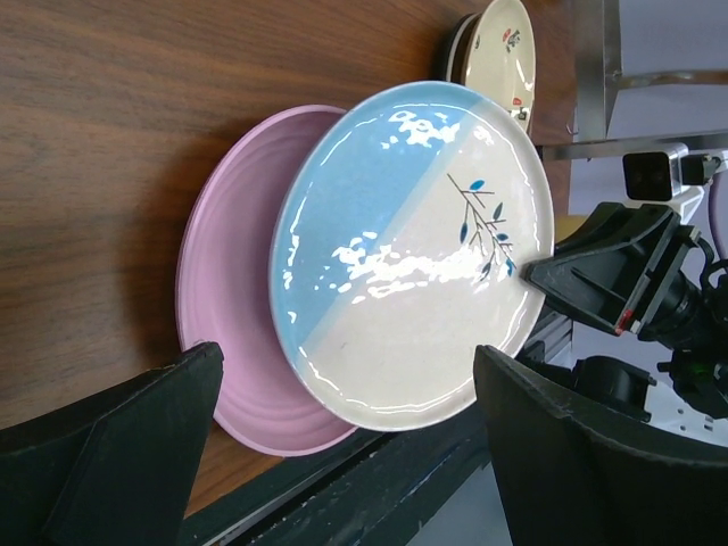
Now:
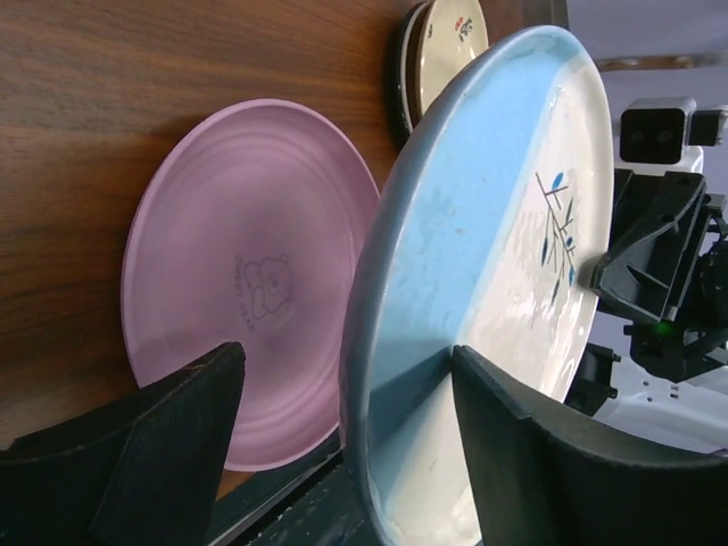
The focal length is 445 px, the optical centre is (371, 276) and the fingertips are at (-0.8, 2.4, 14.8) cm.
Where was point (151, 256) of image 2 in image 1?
[205, 248]
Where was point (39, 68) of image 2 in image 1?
[119, 73]
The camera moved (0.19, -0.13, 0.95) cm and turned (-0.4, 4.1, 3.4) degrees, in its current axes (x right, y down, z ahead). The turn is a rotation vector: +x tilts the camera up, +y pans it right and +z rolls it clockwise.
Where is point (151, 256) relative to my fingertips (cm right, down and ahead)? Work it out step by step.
Match in image 1: (205, 248)
Lens distortion: small
With the camera's turn undone = (205, 248) rotated by (0.4, -4.1, -3.4) degrees = (166, 255)
Shift in x = 166 − 151 = 15 px
Pixels from centre = 166 − 371 = -205 px
Depth = (focal length × move right − pixels from centre × move ahead) / shift = (445 × 0.19 − (-205) × 0.95) / 15 = (84.55 − (-194.75)) / 15 = 279.3 / 15 = 18.6 cm
Right of the camera = (x − centre x) × depth / focal length = (151 − 371) × 18.6 / 445 = -9.2 cm
Down from the camera = (y − centre y) × depth / focal length = (256 − 276) × 18.6 / 445 = -0.8 cm
From the fingertips = (right, down, depth) − fingertips = (-9.2, -0.8, 18.6) − (-0.8, 2.4, 14.8) = (-8.4, -3.2, 3.8) cm
Between the fingers? no
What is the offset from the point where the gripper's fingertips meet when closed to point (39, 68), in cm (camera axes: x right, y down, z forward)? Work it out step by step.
Match in image 1: (119, 73)
Lens distortion: small
With the camera's turn undone = (119, 73) rotated by (0.4, -4.1, -3.4) degrees = (62, 77)
Shift in x = 62 − 39 = 23 px
Pixels from centre = 62 − 371 = -309 px
Depth = (focal length × move right − pixels from centre × move ahead) / shift = (445 × 0.19 − (-309) × 0.95) / 23 = (84.55 − (-293.55)) / 23 = 378.1 / 23 = 16.4 cm
Right of the camera ≈ -12.4 cm
Down from the camera ≈ -7.8 cm
From the fingertips = (right, down, depth) − fingertips = (-12.4, -7.8, 16.4) − (-0.8, 2.4, 14.8) = (-11.6, -10.2, 1.6) cm
Between the fingers? no
